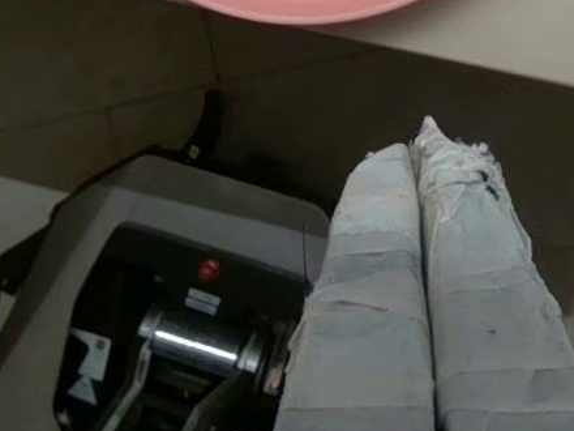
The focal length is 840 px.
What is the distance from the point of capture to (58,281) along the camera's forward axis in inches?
44.24

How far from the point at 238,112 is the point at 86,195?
0.245m

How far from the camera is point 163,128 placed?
4.090ft

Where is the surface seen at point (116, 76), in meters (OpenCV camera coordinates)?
(-0.246, -0.204, 1.245)

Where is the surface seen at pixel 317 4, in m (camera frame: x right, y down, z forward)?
(0.012, -0.075, 0.299)

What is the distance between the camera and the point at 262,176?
123.7 cm

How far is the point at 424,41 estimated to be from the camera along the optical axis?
0.971 feet

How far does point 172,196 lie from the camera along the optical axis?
112.7 centimetres

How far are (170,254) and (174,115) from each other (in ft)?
0.825

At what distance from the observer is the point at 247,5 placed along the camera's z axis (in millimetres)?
300

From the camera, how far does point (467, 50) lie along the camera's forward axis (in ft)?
0.962

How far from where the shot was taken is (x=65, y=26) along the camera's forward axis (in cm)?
124.4

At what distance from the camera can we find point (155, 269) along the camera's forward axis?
1.080 metres

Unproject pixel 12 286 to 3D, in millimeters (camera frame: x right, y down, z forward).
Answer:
(-375, 98, 1181)
